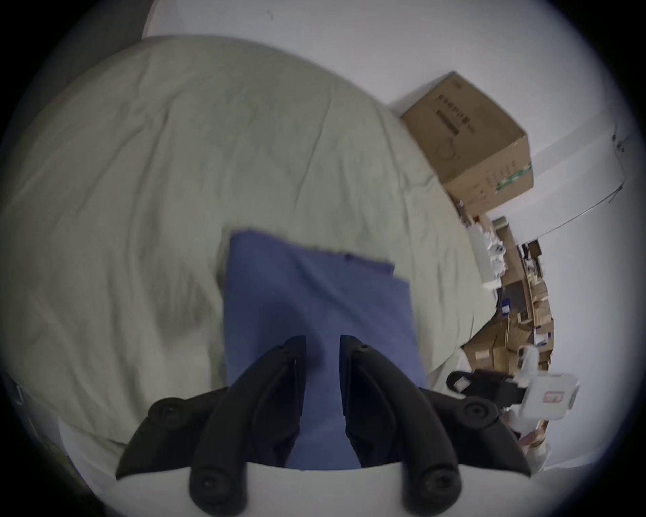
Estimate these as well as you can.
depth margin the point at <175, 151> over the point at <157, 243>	0.03 m
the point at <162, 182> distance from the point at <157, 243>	0.07 m
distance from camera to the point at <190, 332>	0.12 m
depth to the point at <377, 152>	0.41 m
